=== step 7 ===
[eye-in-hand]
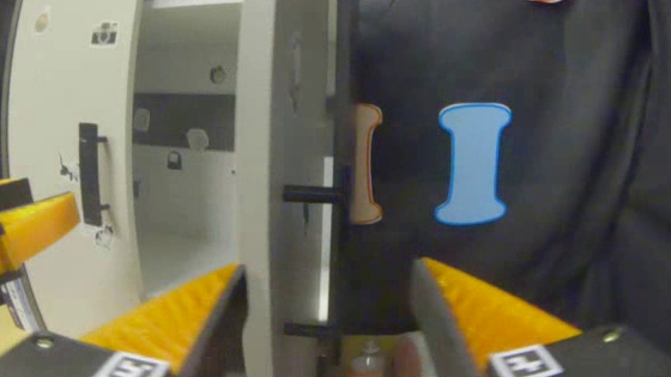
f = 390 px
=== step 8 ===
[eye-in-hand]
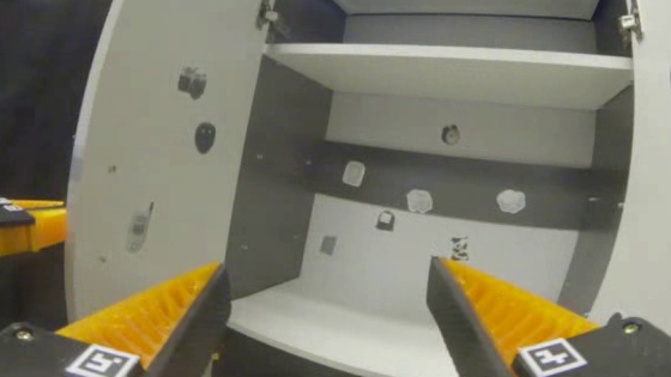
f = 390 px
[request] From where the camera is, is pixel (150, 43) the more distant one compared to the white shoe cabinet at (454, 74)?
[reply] No
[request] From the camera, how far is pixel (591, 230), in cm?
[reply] 46.2
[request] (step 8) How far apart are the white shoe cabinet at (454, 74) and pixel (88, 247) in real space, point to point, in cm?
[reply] 45.6
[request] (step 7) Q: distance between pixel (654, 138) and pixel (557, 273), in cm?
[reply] 39.0
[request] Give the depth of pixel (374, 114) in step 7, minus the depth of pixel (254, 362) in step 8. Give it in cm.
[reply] 15.2
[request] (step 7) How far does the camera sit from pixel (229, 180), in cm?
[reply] 69.4
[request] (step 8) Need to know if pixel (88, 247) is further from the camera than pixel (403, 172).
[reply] No
